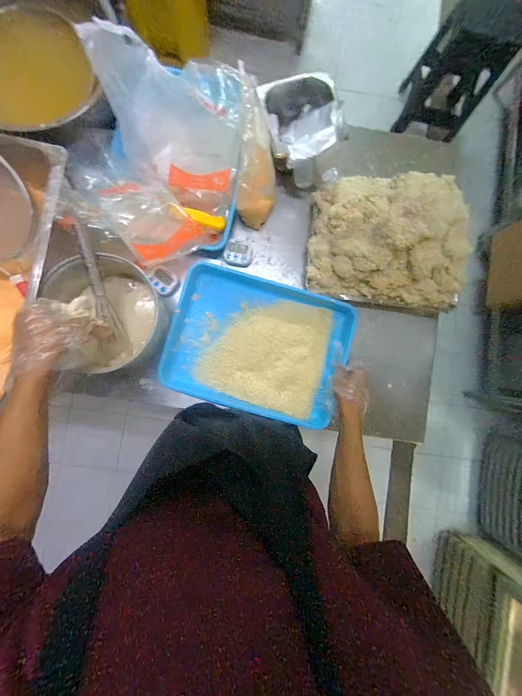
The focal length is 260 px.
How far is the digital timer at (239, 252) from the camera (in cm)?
64.8
